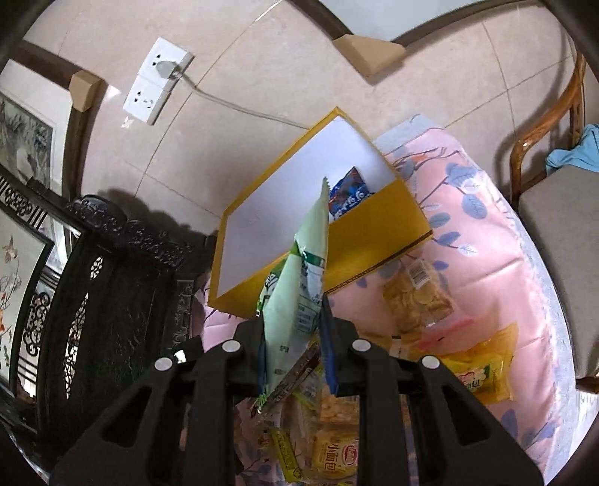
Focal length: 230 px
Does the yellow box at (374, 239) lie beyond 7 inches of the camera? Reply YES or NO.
YES

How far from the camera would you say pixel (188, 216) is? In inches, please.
22.5

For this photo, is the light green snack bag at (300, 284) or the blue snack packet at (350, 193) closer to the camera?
light green snack bag

